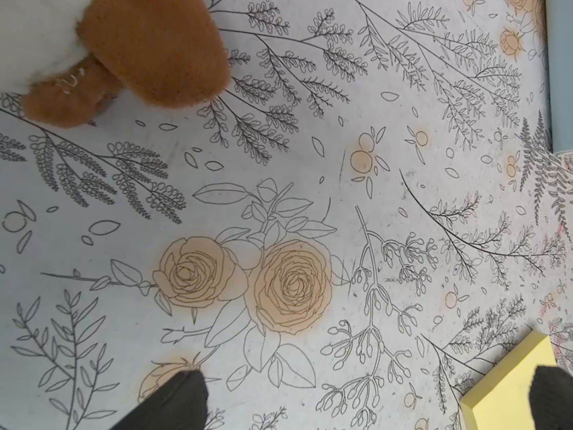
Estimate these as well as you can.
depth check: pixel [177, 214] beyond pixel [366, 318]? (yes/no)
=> no
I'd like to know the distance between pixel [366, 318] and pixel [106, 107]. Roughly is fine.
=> 14 cm
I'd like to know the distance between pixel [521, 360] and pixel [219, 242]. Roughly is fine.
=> 19 cm
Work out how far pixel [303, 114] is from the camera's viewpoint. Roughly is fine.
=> 16 cm
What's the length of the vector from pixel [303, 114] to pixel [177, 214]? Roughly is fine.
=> 7 cm
